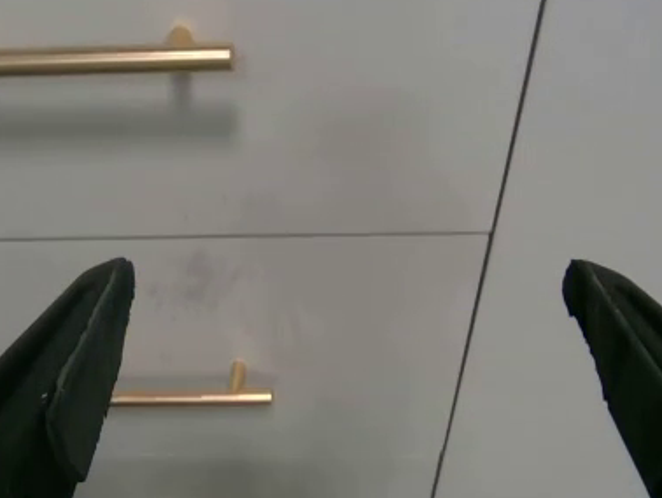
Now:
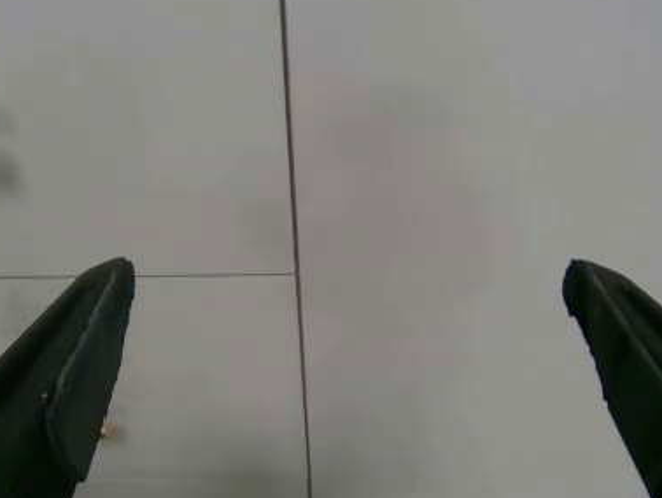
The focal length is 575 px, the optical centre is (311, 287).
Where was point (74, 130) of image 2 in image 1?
[309, 75]
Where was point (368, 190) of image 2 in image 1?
[578, 141]
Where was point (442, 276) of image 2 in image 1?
[624, 235]
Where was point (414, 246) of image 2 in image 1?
[606, 202]
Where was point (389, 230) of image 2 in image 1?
[587, 185]
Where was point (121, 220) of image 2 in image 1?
[328, 173]
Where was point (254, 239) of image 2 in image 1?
[453, 194]
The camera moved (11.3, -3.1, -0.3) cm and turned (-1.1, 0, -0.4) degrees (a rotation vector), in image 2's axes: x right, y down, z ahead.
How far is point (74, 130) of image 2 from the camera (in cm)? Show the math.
In image 1: (309, 75)
Lens distortion: small
With the camera's turn undone = (309, 75) rotated by (1.1, 0, 0.4) degrees = (311, 62)
Disparity in x = 311 − 74 = 237 px
Pixels from centre = 311 − 311 = 0 px
Depth = (focal length × move right − pixels from centre × move ahead) / disparity = (575 × 11.3 − 0 × (-0.3)) / 237 = (6497.5 − 0) / 237 = 6497.5 / 237 = 27.4 cm
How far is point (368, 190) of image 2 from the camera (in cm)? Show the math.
In image 1: (578, 141)
Lens distortion: small
With the camera's turn undone = (578, 141) rotated by (1.1, 0, 0.4) degrees = (580, 131)
Disparity in x = 580 − 368 = 212 px
Pixels from centre = 580 − 311 = 269 px
Depth = (focal length × move right − pixels from centre × move ahead) / disparity = (575 × 11.3 − 269 × (-0.3)) / 212 = (6497.5 − (-80.7)) / 212 = 6578.2 / 212 = 31.0 cm
